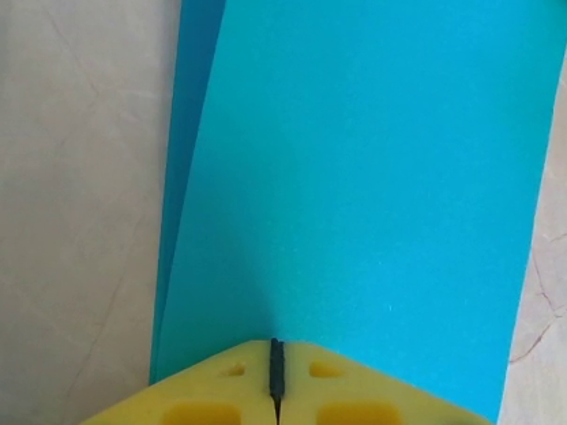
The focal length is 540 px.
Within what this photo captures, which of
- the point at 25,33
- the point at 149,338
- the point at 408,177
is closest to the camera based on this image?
the point at 25,33

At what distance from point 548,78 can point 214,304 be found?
0.319 ft

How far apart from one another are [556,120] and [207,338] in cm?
10.6

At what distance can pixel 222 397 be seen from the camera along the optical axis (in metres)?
0.07

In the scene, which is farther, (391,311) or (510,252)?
(510,252)

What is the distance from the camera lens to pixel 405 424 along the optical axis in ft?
0.22

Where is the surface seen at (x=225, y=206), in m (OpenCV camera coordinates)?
(-0.009, -0.001, 0.082)

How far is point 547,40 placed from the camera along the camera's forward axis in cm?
12.2

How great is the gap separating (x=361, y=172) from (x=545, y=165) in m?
0.07

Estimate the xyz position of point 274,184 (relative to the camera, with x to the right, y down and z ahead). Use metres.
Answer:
(-0.001, -0.005, 0.086)

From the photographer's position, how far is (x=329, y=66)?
0.284 feet

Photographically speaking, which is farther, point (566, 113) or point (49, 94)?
point (566, 113)

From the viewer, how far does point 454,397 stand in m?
0.14

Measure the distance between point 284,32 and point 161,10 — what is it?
20 millimetres

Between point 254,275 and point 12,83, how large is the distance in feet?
0.15

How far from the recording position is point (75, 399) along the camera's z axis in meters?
0.08

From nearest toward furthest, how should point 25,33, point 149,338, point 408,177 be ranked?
point 25,33 < point 149,338 < point 408,177

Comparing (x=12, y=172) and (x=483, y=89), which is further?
(x=483, y=89)

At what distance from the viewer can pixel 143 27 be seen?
6.8 centimetres

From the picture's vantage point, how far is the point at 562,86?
13.4 centimetres

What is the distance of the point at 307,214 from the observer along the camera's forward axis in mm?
92

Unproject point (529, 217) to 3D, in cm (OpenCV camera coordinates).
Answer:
(6.3, 0.1, 13.7)
